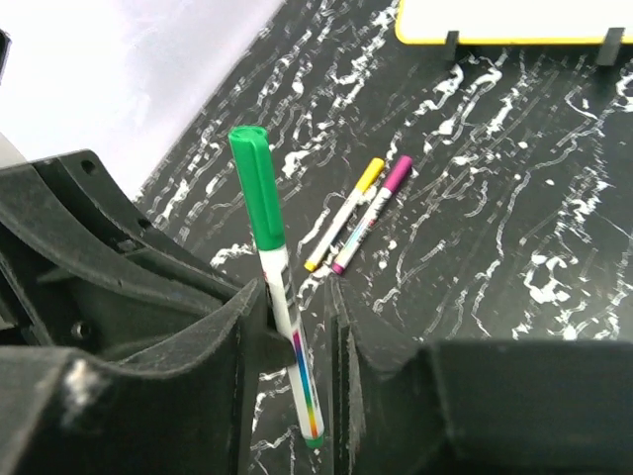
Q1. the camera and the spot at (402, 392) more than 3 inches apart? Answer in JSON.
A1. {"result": false}

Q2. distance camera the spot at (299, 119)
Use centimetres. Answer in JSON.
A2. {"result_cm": 52.4}

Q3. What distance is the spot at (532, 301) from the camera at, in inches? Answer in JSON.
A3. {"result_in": 11.8}

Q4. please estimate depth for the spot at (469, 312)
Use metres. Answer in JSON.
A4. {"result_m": 0.316}

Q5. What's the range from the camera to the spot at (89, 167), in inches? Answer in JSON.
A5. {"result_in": 6.3}

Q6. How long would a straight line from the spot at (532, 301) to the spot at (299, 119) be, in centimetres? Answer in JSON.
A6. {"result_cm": 36.3}

